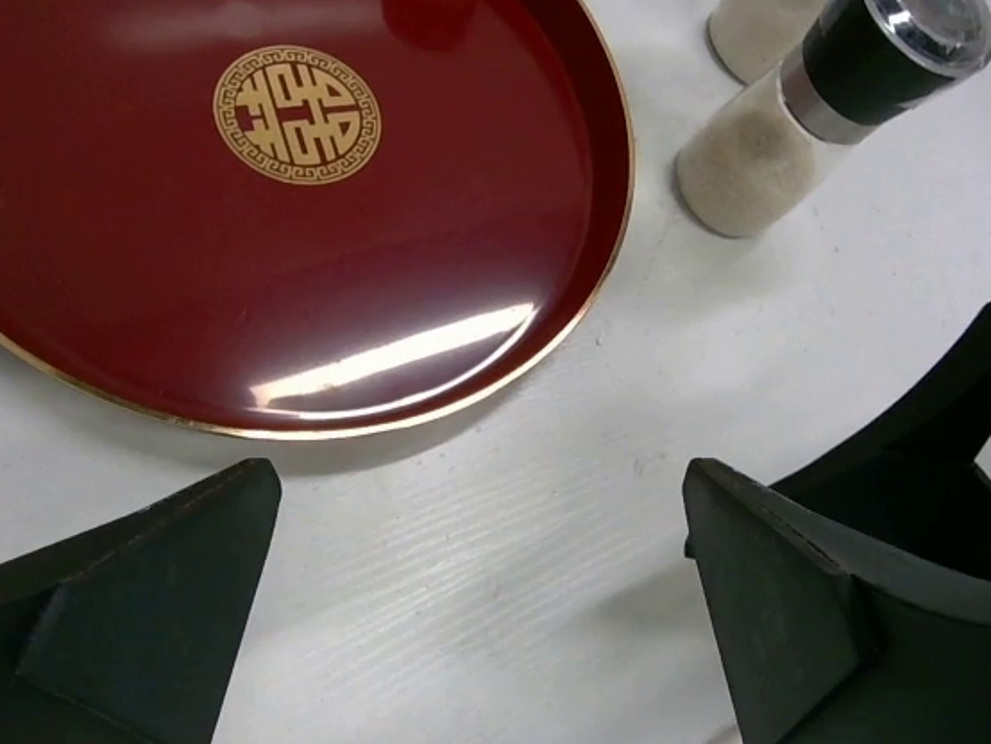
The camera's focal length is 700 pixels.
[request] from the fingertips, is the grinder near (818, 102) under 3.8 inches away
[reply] no
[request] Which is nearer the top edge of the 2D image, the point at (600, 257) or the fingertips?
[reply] the point at (600, 257)
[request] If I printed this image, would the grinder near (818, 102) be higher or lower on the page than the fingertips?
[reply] higher
